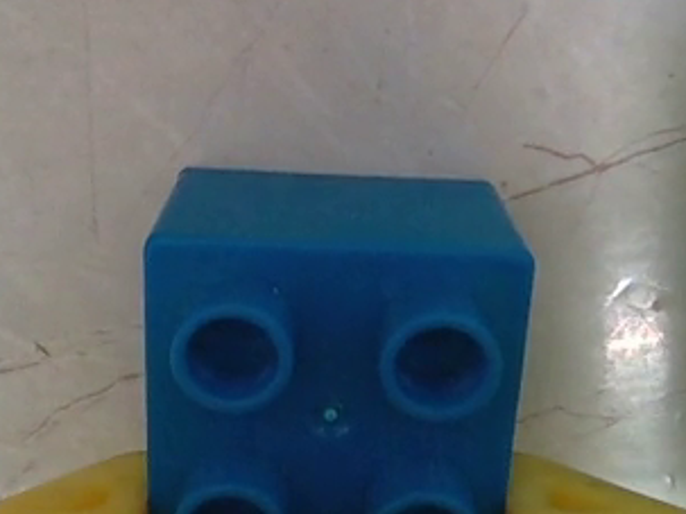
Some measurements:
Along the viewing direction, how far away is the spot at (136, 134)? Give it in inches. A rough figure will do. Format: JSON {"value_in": 3}
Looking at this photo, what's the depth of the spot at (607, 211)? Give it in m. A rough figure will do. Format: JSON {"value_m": 0.09}
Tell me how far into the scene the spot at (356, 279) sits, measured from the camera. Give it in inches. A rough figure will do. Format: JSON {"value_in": 3}
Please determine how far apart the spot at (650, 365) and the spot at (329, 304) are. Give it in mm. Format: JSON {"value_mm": 42}
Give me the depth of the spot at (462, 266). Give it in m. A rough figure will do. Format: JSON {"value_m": 0.07}
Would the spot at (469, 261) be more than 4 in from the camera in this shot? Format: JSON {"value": false}
